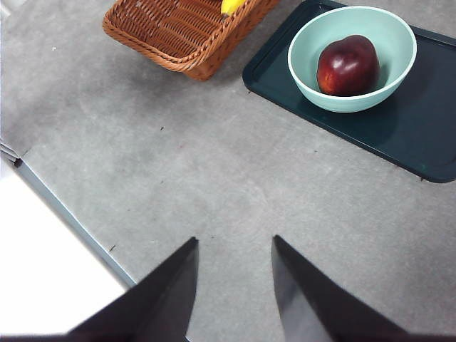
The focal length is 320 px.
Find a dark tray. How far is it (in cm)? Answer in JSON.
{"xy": [420, 146], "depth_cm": 31.5}
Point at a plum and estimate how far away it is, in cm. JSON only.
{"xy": [348, 65], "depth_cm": 31.2}
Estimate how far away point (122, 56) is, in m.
0.50
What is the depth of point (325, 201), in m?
0.32
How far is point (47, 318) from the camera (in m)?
0.34
